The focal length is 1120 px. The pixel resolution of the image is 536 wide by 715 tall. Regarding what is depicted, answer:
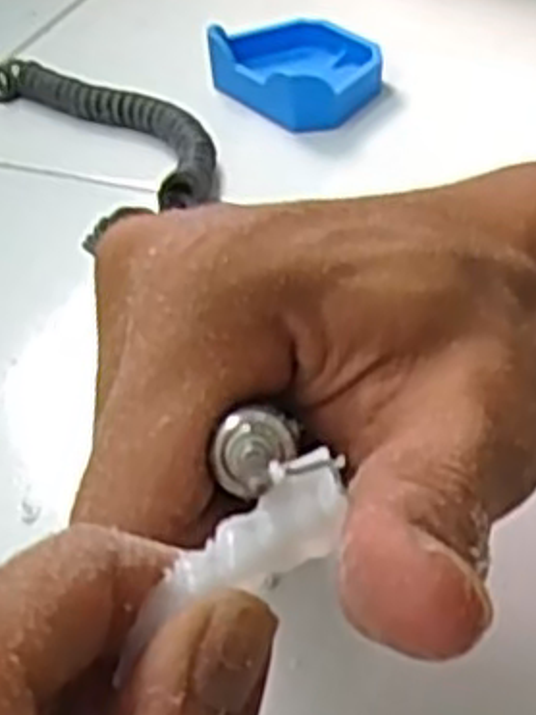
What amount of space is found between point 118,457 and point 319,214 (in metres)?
0.064

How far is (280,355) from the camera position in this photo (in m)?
0.202

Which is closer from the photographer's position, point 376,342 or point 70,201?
point 376,342

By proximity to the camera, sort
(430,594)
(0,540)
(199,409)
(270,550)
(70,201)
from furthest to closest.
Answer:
(70,201) → (0,540) → (199,409) → (270,550) → (430,594)

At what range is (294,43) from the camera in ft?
1.745

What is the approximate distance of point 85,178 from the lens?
1.552 feet

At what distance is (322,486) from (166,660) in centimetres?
3.4

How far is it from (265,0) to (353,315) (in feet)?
1.587

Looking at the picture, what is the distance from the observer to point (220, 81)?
1.706 feet

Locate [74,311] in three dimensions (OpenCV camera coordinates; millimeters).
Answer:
(-68, -16, 390)

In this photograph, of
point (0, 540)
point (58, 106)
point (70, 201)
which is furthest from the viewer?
point (58, 106)

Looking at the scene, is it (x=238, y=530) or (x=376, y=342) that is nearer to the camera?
(x=238, y=530)

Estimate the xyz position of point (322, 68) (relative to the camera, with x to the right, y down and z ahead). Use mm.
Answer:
(26, -137, 533)

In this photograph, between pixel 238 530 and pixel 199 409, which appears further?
pixel 199 409

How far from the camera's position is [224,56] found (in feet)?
1.667

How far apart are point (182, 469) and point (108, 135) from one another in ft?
1.085

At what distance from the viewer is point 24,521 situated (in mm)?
324

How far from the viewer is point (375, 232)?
216mm

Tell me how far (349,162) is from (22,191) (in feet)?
0.463

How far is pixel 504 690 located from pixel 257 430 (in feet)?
0.396

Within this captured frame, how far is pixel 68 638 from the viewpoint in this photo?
14.4cm

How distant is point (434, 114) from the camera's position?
2.016 ft

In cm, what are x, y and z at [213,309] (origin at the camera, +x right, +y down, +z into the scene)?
(-1.0, -0.8, 19.5)
